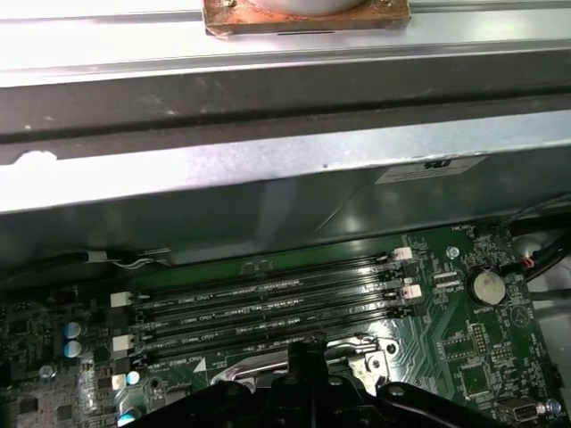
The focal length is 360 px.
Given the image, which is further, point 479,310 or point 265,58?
point 265,58

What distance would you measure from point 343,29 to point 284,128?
254mm

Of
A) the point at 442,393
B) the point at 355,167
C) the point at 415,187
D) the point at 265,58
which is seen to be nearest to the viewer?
the point at 355,167

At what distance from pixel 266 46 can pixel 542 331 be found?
0.885 feet

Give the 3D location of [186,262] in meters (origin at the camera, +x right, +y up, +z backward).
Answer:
(-0.051, -0.023, -0.187)

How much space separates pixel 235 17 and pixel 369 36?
0.103 meters

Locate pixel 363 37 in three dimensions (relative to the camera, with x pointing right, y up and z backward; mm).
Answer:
(61, 139, -270)

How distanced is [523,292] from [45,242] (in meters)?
0.250

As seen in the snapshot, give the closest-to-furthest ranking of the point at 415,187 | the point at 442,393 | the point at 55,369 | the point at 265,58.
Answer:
1. the point at 415,187
2. the point at 55,369
3. the point at 442,393
4. the point at 265,58

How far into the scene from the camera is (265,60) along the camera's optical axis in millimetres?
255

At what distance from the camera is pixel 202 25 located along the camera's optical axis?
25.5 cm

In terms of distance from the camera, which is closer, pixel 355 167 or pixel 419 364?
pixel 355 167

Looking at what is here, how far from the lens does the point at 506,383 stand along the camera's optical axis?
200mm

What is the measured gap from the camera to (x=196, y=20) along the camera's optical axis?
25.6 cm

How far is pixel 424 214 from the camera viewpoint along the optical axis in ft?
0.564

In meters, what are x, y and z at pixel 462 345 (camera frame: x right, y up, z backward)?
(0.103, -0.073, -0.202)

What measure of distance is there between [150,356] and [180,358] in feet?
0.049

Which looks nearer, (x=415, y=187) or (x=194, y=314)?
(x=415, y=187)

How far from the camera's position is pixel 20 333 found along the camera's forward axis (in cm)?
17.6

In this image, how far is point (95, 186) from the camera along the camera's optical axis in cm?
5.0

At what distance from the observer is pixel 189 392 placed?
0.585 feet

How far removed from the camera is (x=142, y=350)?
0.173m

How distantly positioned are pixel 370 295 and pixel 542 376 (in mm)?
113
